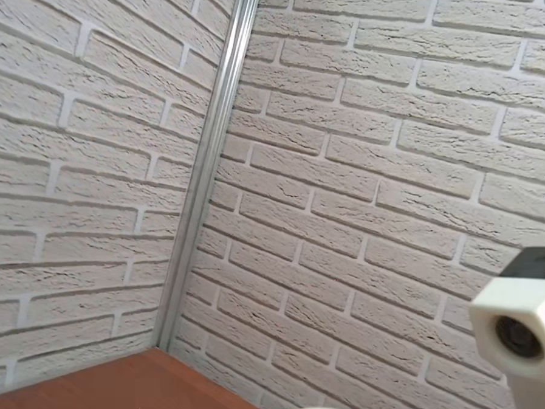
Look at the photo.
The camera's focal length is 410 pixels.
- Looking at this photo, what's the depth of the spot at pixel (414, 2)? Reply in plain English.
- The distance between the lens and the spot at pixel (414, 2) is 66.2 centimetres.
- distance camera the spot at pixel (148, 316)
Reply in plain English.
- From where the picture was taken, the spot at pixel (148, 316) is about 84.8 centimetres away.
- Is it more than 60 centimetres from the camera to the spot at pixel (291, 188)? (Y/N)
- Y
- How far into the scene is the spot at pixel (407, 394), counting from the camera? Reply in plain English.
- The spot at pixel (407, 394) appears at a camera distance of 62.4 centimetres.
